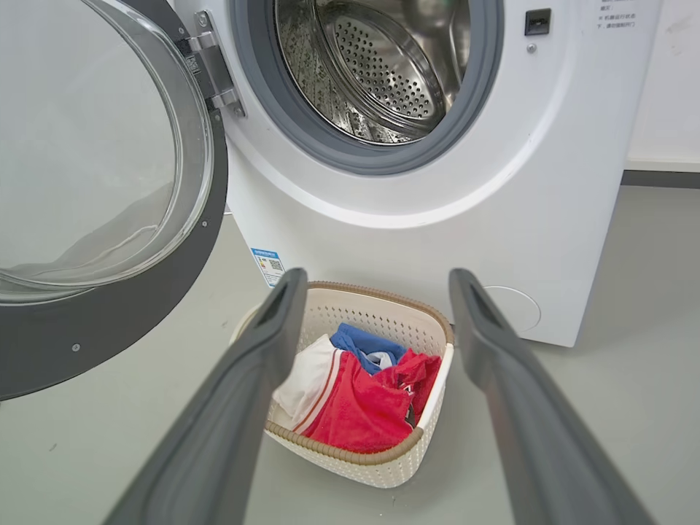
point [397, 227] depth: 21.3 in
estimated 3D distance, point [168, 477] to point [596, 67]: 16.5 in
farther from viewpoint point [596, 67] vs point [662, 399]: Point [662, 399]
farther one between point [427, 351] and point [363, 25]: Point [363, 25]
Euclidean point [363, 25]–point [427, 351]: 26.5 in
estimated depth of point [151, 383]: 28.8 in
